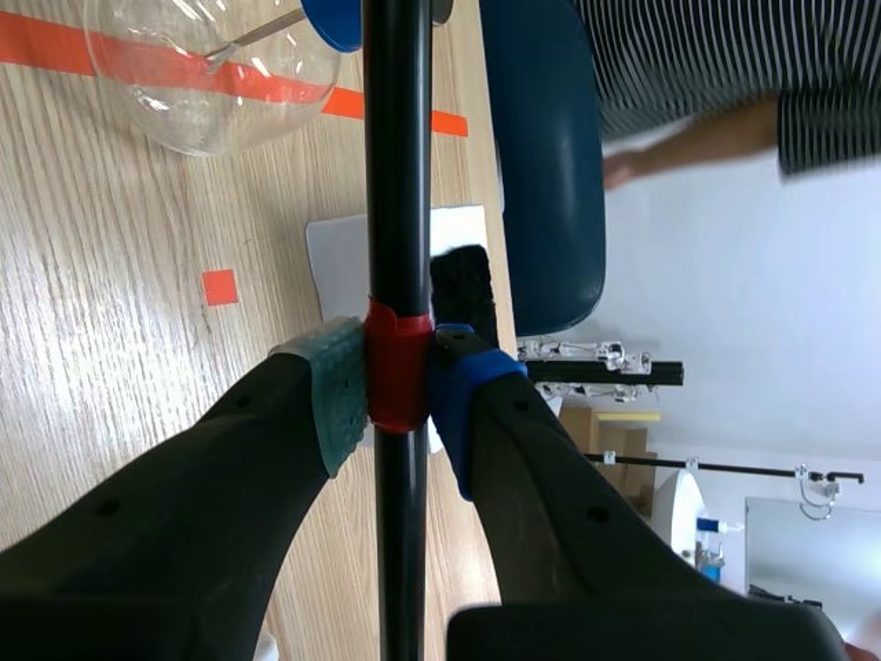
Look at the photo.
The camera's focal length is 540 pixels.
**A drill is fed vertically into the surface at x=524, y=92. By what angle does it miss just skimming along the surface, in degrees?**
~29 deg

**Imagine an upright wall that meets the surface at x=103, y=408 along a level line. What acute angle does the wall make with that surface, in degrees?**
~90 deg

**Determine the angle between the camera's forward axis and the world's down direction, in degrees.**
~58 deg

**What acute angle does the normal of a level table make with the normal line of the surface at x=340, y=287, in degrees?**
~89 deg

